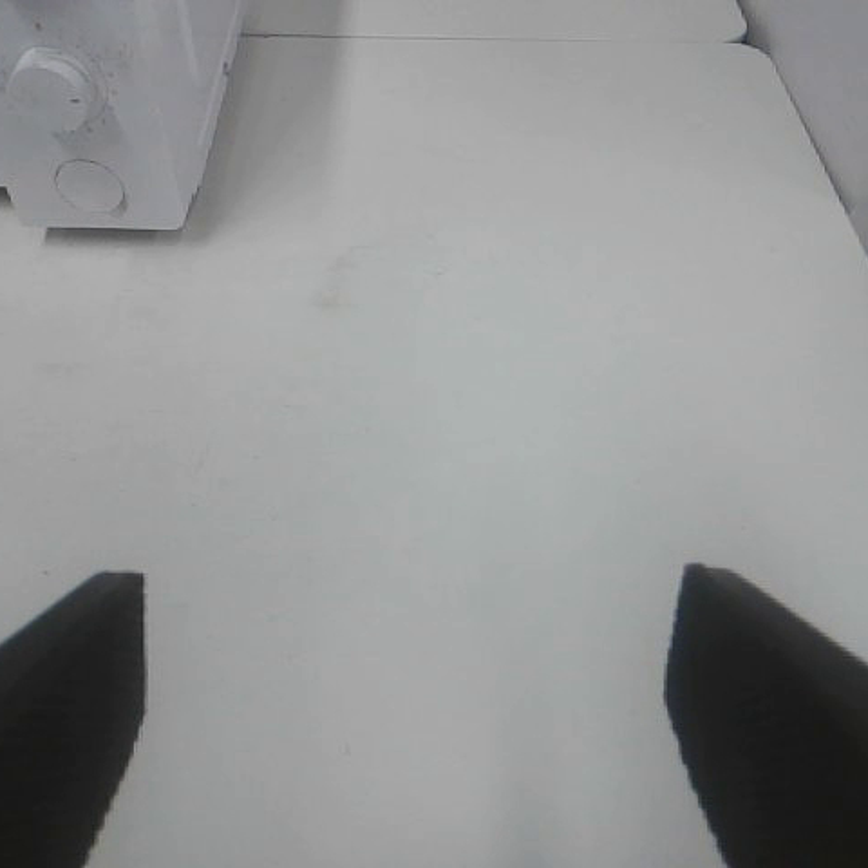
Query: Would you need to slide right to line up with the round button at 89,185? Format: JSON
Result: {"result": false}
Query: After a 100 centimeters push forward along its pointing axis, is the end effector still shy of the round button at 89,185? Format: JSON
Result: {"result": false}
